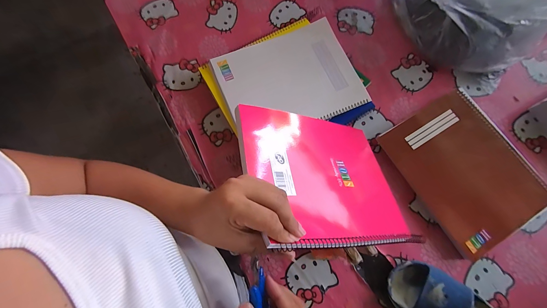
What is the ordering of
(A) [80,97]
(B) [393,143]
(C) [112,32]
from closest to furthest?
(B) [393,143] → (A) [80,97] → (C) [112,32]

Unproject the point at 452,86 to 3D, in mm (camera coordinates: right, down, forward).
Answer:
(360, -135, 490)

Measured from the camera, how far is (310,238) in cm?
26.3

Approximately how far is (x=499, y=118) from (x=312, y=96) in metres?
0.375

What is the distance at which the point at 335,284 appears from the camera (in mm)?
404

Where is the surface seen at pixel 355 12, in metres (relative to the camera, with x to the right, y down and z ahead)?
(0.187, -0.320, 0.553)

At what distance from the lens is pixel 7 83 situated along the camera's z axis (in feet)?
5.078

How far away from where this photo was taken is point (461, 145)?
445mm

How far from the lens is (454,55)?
0.475 meters

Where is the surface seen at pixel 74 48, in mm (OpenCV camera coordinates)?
(-1286, -680, 1576)

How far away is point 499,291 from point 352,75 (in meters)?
0.440

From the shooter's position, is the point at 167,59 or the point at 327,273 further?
the point at 167,59

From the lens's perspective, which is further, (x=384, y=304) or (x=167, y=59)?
(x=167, y=59)

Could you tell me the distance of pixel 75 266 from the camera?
15.1 cm

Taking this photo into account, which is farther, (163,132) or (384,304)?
(163,132)

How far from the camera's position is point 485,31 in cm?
42.7

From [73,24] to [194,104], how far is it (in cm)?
160.1

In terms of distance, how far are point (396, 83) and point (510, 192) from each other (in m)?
0.275

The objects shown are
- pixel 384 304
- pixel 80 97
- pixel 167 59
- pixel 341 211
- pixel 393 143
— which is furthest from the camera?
pixel 80 97

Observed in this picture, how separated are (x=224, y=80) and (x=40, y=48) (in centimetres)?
177.2

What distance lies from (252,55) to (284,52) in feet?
0.206

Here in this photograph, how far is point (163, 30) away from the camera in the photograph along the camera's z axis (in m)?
0.545

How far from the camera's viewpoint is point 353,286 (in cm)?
40.1
